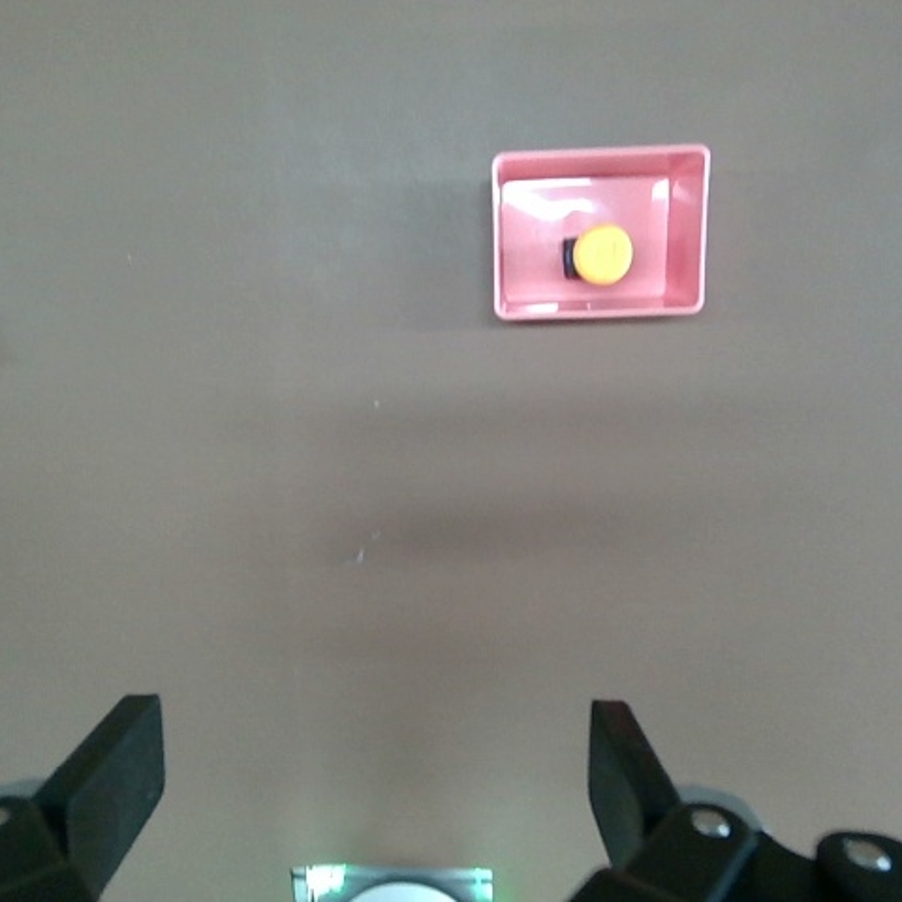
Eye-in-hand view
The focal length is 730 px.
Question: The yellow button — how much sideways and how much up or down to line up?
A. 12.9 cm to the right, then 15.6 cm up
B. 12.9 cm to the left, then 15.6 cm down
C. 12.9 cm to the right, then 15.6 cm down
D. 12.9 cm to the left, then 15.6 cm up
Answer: A.

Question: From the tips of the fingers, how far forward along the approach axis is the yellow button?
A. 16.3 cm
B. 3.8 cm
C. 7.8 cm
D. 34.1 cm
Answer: D.

